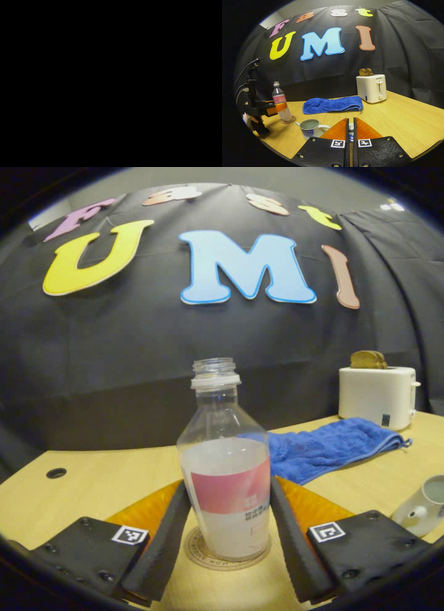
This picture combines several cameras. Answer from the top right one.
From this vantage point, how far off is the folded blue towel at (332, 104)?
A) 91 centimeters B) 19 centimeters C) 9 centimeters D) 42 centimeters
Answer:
D)
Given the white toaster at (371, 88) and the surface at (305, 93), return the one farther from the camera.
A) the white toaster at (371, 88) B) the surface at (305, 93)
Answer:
B)
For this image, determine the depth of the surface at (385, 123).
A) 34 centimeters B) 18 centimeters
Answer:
B)
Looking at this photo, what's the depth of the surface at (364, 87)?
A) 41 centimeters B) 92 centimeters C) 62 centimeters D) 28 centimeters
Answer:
A)
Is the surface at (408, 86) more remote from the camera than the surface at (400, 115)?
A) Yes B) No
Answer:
A)
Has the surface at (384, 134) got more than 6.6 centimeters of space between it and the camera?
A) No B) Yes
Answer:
B)
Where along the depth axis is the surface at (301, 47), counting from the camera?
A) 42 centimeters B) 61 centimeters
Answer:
B)
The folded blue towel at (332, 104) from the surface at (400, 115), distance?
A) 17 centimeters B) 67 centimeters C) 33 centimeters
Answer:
C)
